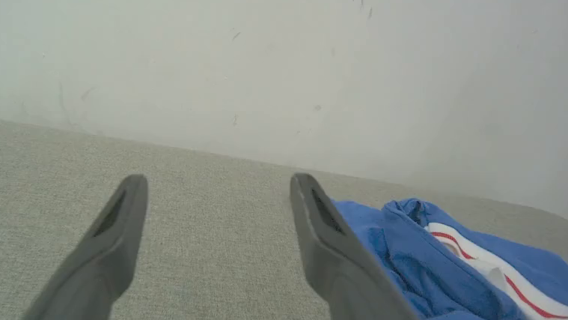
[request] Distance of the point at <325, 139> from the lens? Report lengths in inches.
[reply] It's 25.2in away.
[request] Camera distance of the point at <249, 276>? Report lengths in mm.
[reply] Close to 272mm.
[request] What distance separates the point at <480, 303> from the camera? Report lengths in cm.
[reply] Maybe 25.8cm.
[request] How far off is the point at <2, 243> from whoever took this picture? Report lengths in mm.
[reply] 225mm from the camera.
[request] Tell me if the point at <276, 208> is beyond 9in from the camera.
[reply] yes
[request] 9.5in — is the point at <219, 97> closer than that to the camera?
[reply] no
